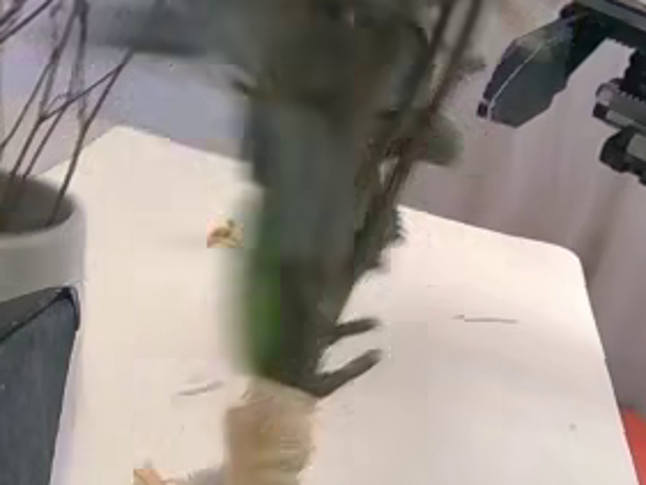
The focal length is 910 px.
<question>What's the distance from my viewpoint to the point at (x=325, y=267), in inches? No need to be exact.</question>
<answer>approx. 3 inches</answer>
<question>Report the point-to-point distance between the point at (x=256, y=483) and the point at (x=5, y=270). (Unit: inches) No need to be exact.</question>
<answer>approx. 5 inches</answer>
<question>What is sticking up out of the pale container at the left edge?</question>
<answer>Thin, bare twigs.</answer>
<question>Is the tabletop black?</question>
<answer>No, it's white.</answer>
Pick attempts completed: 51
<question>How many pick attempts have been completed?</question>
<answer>51 pick attempts have been completed.</answer>
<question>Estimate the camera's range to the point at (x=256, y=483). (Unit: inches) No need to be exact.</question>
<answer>approx. 5 inches</answer>
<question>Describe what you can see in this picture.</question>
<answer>A blurry dark robotic arm or tool reaches down over a white table, with something green along its side and a tan, fuzzy-looking object near its lower end. A pale pot holding thin bare twigs stands on the left, and a few small scraps lie on the table. More dark mechanical parts show at the upper right in front of a pale backdrop.</answer>
